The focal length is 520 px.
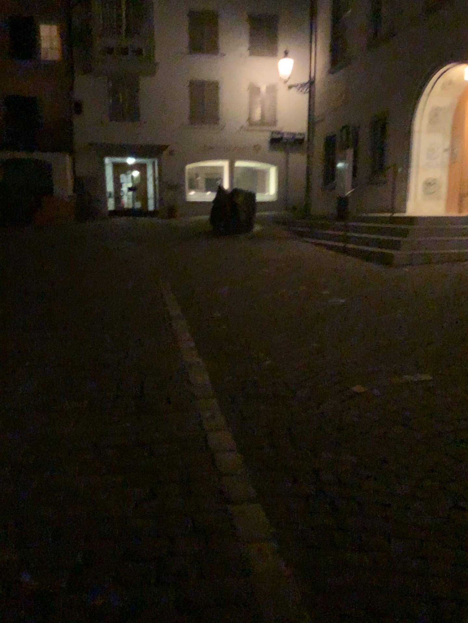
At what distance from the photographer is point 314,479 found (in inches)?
92.8

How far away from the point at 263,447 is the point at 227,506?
1.75ft

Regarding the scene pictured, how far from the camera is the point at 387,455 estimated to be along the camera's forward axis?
2561mm

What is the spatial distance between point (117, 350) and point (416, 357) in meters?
2.26

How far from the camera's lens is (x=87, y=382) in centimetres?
336

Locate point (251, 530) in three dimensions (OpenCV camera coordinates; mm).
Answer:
(69, 870, 2006)

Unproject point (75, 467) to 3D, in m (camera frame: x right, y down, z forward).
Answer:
(-0.71, 0.73, 2.34)

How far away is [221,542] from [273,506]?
1.01 feet

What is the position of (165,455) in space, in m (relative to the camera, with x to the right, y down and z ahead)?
(-0.32, 0.73, 2.52)

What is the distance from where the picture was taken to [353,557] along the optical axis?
72.8 inches

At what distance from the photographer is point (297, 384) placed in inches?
135

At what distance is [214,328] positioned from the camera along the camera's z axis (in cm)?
462

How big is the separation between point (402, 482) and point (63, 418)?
1767 millimetres

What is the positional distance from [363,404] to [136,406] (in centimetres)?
135

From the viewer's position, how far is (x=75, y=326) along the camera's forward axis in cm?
453

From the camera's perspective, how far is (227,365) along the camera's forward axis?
379 centimetres

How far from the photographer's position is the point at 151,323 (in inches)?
185

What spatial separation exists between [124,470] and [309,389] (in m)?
1.42
